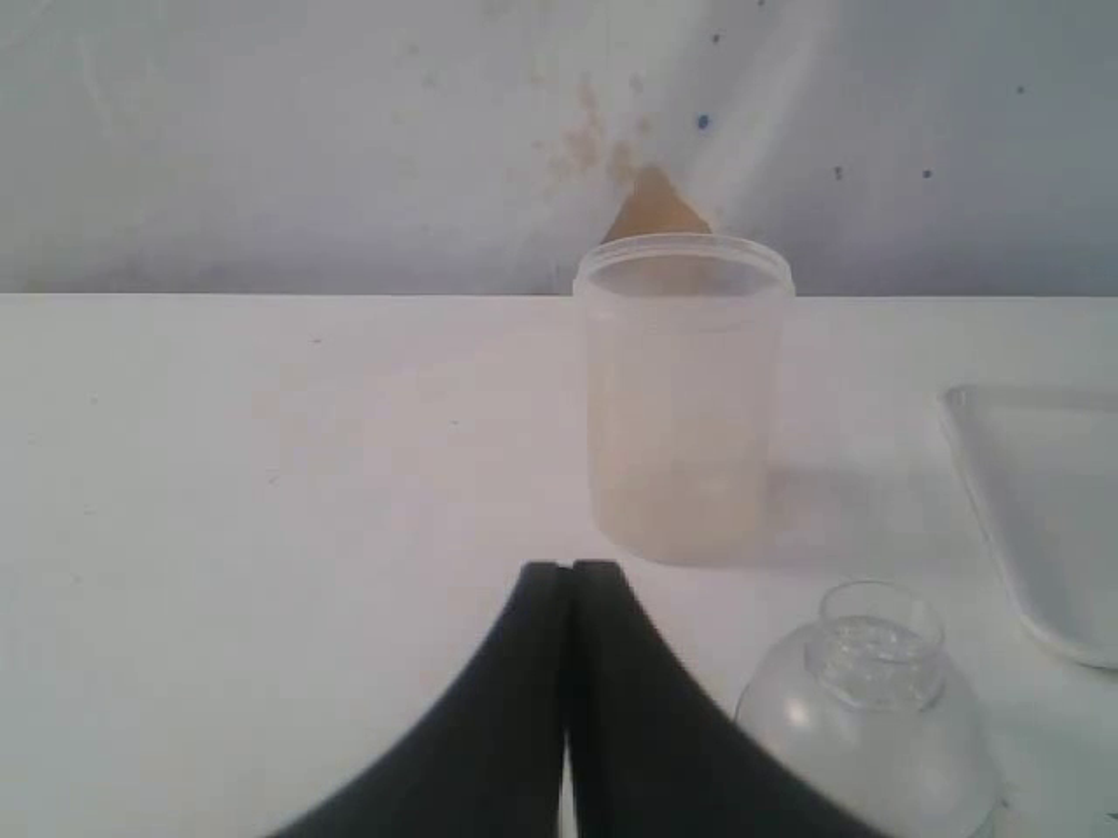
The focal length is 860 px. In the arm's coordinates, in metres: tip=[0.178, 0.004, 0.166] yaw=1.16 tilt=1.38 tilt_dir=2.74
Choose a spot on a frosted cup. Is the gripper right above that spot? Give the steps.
Frosted cup: at (682, 306)
Going straight down, the gripper lands: below the image
Offset right in the image: about 0.048 m
Offset up in the image: about 0.228 m
Image right, in the arm's axes = (cos(yaw), sin(yaw)) = (cos(1.16), sin(1.16)) = (0.399, 0.917)
Image up, in the arm's axes = (-sin(yaw), cos(yaw)) = (-0.917, 0.399)
Move = offset right * image right + offset up * image up = 0.048 * (0.399, 0.917) + 0.228 * (-0.917, 0.399) = (-0.190, 0.135) m
Target = tip + move = (0.178, 0.004) + (-0.190, 0.135) = (-0.012, 0.139) m
Distance to move = sqrt((-0.190)^2 + 0.135^2) = 0.233 m
Lined up (within 0.02 m)? 0.233 >= 0.02, so no
